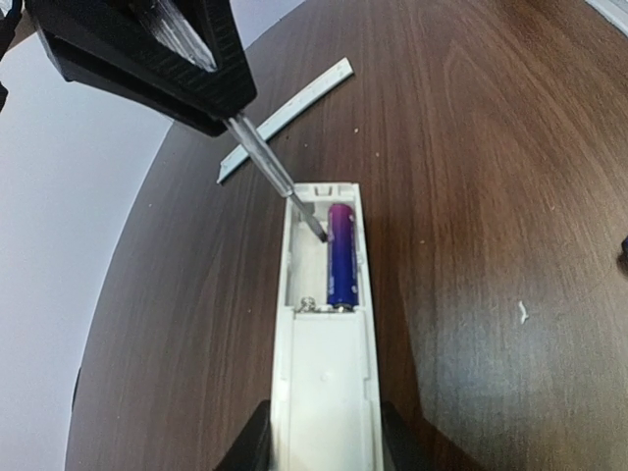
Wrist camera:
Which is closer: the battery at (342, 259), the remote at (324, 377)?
remote
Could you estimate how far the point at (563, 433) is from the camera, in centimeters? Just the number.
6.1
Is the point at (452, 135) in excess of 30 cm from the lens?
Nope.
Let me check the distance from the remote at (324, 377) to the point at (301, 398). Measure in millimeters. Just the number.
8
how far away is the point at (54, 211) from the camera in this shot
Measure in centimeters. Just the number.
48.1
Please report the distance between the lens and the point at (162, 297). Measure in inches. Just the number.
10.6
